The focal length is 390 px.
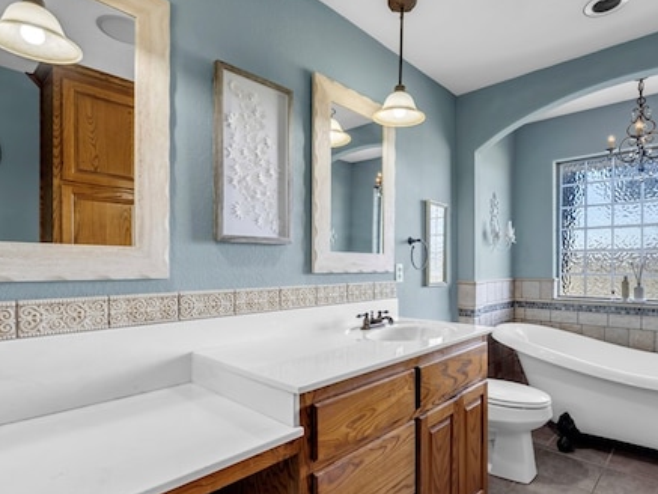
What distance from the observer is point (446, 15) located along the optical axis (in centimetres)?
209

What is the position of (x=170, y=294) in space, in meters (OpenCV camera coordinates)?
(-0.55, 0.17, 1.43)

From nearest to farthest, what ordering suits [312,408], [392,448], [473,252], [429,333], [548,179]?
[312,408], [392,448], [429,333], [473,252], [548,179]

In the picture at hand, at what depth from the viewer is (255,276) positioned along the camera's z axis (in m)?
1.68

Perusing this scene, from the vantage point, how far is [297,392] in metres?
1.02

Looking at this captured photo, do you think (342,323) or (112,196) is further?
(342,323)

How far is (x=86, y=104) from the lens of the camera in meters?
1.29

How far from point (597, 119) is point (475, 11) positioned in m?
1.94

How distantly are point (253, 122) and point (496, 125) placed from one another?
1.94m

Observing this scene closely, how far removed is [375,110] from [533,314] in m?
2.47

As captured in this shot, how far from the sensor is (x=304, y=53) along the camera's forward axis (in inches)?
76.6

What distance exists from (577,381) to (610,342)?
92 centimetres

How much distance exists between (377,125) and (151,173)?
1.32 meters

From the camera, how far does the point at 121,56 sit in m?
1.37

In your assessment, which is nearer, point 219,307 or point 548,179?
point 219,307

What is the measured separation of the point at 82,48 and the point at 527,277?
11.8 feet

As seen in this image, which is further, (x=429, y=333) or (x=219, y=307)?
(x=429, y=333)

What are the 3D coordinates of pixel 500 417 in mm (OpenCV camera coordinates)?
(967, 958, 2077)

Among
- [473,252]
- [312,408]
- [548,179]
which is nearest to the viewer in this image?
[312,408]

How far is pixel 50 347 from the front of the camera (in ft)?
3.87

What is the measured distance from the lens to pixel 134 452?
91 cm

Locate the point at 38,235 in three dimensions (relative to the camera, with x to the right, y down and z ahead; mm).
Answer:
(-818, -28, 1189)

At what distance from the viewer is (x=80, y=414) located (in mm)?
1158
